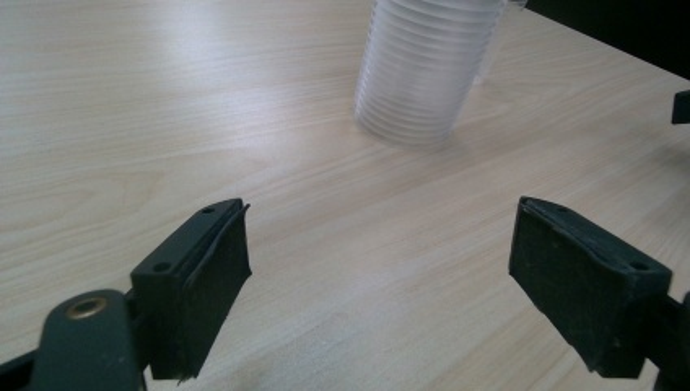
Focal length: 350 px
**Calculate the distance from the spot at pixel (557, 316) to the spot at pixel (425, 329).
(A) 12 centimetres (B) 20 centimetres (C) 7 centimetres**
(C)

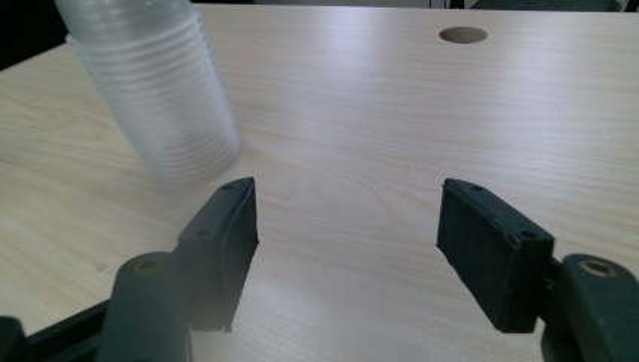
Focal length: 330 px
**Calculate the distance from the spot at pixel (294, 251) to the spot at pixel (543, 315).
(A) 21 centimetres (B) 35 centimetres (C) 12 centimetres (D) 61 centimetres**
(C)

